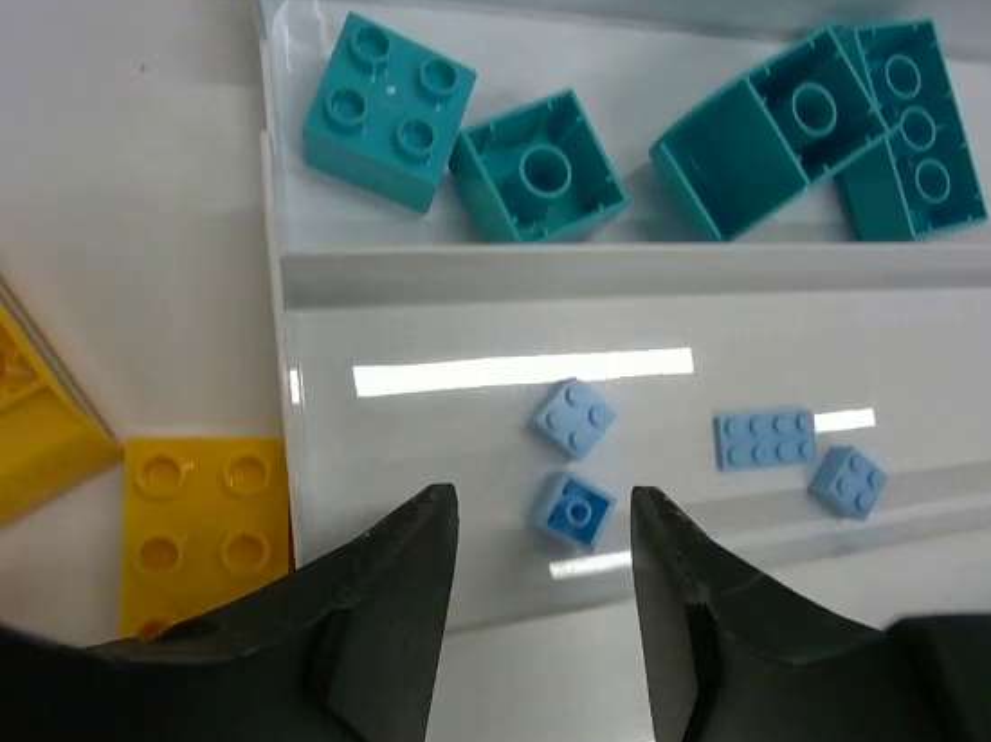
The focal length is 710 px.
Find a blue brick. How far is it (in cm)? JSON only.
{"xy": [382, 125], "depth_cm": 15.8}
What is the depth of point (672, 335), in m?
0.200
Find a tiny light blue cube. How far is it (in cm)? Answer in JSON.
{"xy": [847, 485], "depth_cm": 20.2}
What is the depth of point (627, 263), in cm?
17.4
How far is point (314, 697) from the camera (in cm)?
6.9
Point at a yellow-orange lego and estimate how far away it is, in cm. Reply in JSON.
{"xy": [206, 499], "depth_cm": 14.4}
